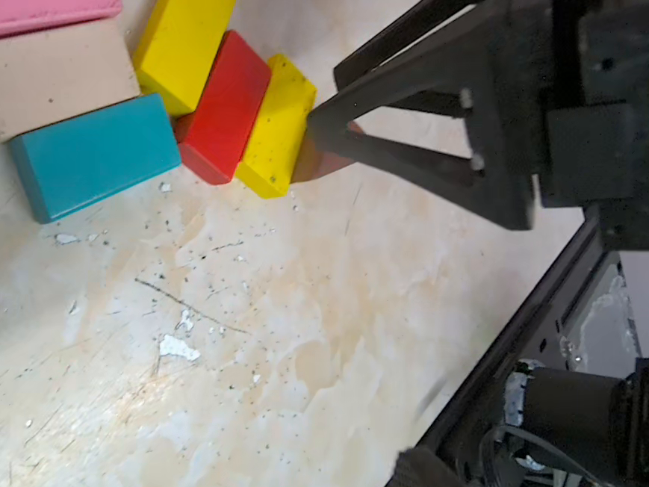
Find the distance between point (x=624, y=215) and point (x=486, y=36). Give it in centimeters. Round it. 6cm
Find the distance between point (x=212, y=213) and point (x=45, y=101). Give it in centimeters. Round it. 9cm
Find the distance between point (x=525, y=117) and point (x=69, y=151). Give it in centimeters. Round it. 14cm
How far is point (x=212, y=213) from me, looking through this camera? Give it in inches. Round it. Somewhere near 9in.
